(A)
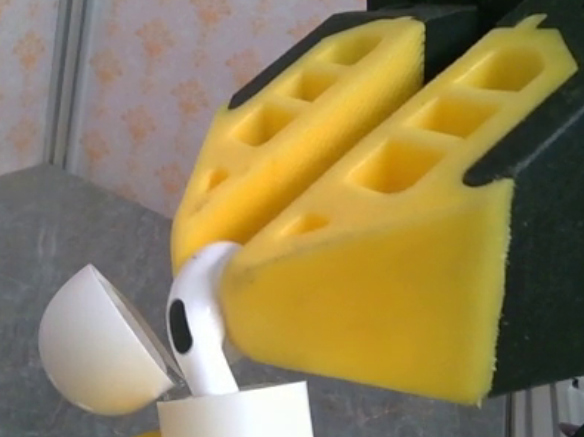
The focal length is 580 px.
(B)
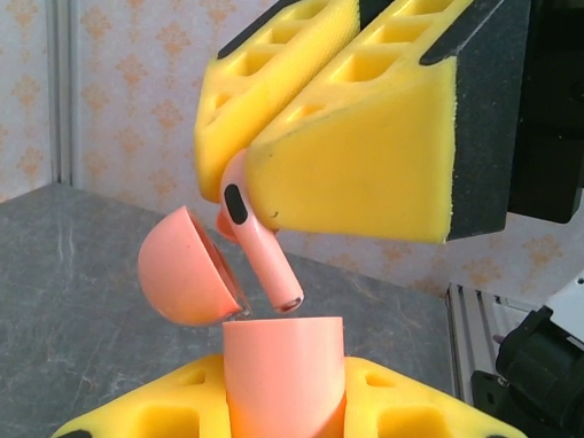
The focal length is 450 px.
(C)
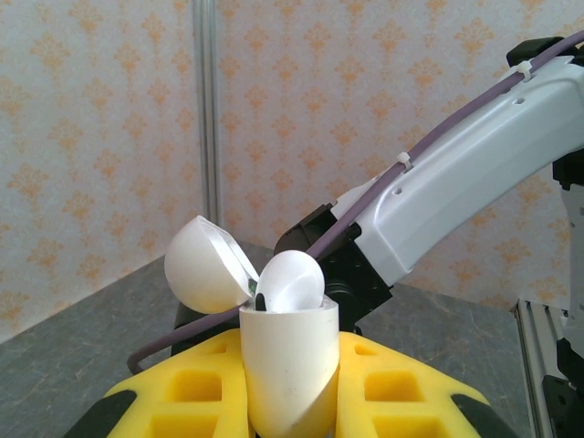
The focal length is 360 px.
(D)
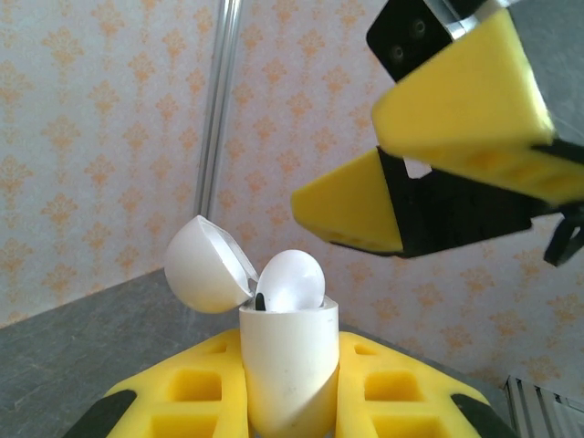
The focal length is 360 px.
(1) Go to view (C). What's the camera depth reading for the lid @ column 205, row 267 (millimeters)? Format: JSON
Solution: {"result_mm": 68}
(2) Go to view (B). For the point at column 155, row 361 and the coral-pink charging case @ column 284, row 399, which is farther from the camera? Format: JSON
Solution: {"result": "point at column 155, row 361"}
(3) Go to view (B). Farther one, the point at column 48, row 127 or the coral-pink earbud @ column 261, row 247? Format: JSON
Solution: {"result": "point at column 48, row 127"}
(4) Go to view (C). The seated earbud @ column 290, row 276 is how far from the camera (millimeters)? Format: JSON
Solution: {"result_mm": 74}
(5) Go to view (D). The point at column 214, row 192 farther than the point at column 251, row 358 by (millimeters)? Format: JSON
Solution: {"result_mm": 807}
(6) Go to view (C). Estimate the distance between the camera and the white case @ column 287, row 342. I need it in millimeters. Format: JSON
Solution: {"result_mm": 66}
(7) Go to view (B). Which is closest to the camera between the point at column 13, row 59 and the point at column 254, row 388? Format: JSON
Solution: {"result": "point at column 254, row 388"}
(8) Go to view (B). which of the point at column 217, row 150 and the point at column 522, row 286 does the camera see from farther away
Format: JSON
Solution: {"result": "point at column 522, row 286"}
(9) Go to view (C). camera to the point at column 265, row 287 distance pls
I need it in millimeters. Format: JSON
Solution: {"result_mm": 73}
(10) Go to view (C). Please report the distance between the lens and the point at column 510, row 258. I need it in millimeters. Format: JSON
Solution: {"result_mm": 675}
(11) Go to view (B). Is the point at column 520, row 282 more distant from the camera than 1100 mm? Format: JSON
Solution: {"result": false}
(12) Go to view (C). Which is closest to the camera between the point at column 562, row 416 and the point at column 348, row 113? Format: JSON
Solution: {"result": "point at column 562, row 416"}
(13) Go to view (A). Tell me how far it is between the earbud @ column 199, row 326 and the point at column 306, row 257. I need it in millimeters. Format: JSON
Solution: {"result_mm": 19}
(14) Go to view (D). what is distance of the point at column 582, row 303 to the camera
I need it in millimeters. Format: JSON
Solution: {"result_mm": 590}
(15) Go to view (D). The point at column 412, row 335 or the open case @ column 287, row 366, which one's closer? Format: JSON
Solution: {"result": "open case @ column 287, row 366"}
